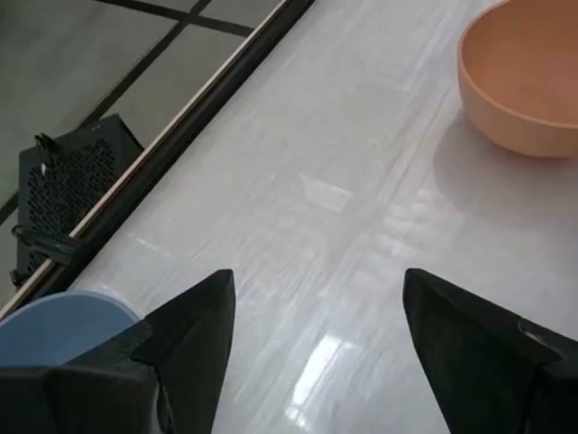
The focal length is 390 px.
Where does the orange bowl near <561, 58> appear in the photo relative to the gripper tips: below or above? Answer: In the photo, the orange bowl near <561, 58> is above the gripper tips.
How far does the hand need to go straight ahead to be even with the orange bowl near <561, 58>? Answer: About 28.5 centimetres along the axis.
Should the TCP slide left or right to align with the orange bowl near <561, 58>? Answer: It's right for the orange bowl near <561, 58>.
